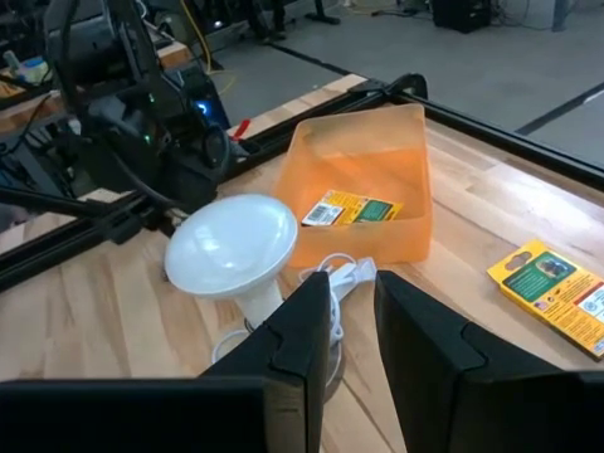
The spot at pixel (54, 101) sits 140.6 cm from the camera.
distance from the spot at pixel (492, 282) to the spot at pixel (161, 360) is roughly 34.5 cm
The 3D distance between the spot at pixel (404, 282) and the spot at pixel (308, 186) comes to 50.0 cm.
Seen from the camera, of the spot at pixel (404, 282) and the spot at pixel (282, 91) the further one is the spot at pixel (282, 91).
